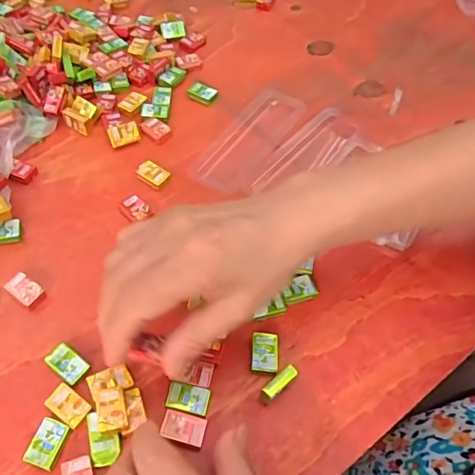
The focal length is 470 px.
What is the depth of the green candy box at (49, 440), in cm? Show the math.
Edges: (59, 420), (34, 466)
Actual size ≈ 3.0 cm
Apparent size = sqrt((59 - 34)^2 + (466 - 420)^2) = 52 px
Distance from the camera = focal length * actual size / apparent size = 470 * 3.0 / 52 = 27.1 cm
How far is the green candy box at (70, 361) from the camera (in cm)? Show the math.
Edges: (53, 350), (82, 378)
Actual size ≈ 2.6 cm
Apparent size = sqrt((82 - 53)^2 + (378 - 350)^2) = 40 px
Distance from the camera = focal length * actual size / apparent size = 470 * 2.6 / 40 = 30.6 cm
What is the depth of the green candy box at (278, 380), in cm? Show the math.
Edges: (265, 396), (295, 367)
Actual size ≈ 2.6 cm
Apparent size = sqrt((295 - 265)^2 + (396 - 367)^2) = 42 px
Distance from the camera = focal length * actual size / apparent size = 470 * 2.6 / 42 = 29.1 cm
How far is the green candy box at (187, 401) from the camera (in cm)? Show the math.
Edges: (167, 392), (209, 403)
Actual size ≈ 2.6 cm
Apparent size = sqrt((209 - 167)^2 + (403 - 392)^2) = 43 px
Distance from the camera = focal length * actual size / apparent size = 470 * 2.6 / 43 = 28.4 cm
